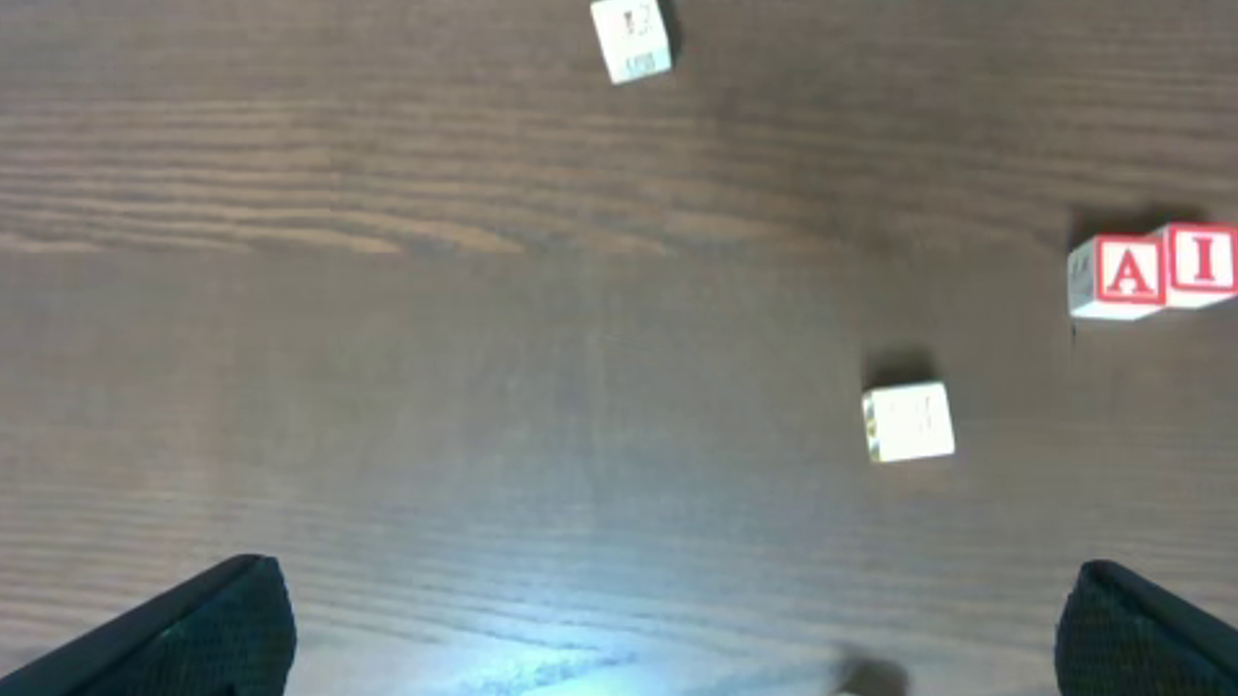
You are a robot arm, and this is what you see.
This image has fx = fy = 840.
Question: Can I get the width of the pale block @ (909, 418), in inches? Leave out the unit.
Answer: 1.3

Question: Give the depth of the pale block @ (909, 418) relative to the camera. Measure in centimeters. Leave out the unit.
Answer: 34.8

